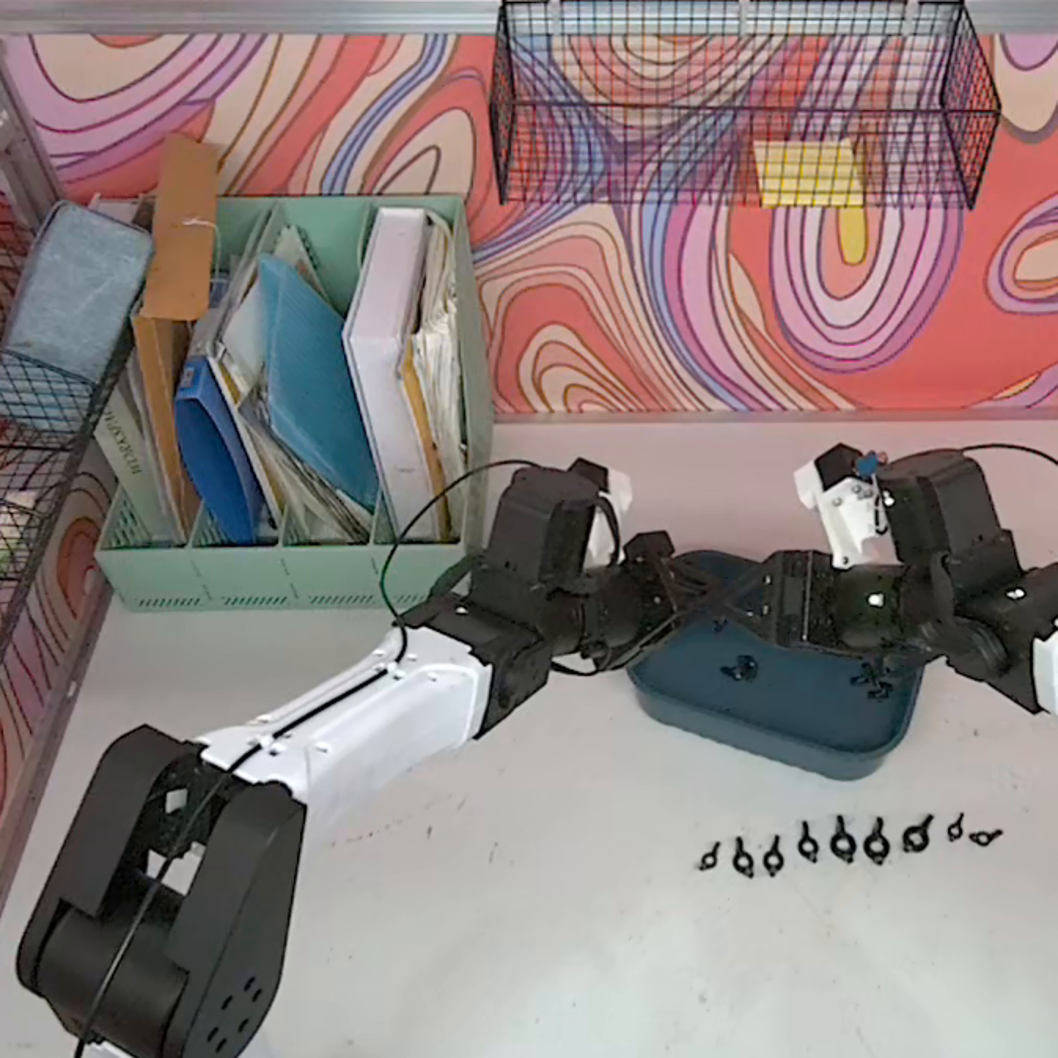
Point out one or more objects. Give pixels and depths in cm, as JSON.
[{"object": "brown cardboard folder", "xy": [184, 279], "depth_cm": 87.4}, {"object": "green plastic file organizer", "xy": [313, 445], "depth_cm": 96.9}, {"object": "yellow sticky note pad", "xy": [830, 183], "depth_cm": 84.4}, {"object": "grey blue sponge pad", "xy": [80, 283], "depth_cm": 82.4}, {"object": "blue folder", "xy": [312, 393], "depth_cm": 96.0}]
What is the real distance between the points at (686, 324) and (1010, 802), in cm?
55.6
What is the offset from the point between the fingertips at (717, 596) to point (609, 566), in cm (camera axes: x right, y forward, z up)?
-8.1, -6.0, 2.5
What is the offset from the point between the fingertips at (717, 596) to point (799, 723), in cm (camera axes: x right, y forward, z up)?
7.2, 7.3, -11.0
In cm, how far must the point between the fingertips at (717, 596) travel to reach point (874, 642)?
15.2
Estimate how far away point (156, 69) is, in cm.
96.7
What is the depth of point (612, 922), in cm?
89.9
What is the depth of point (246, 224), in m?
1.031
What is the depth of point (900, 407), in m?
1.257
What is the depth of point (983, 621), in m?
0.658
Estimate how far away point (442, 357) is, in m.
0.942
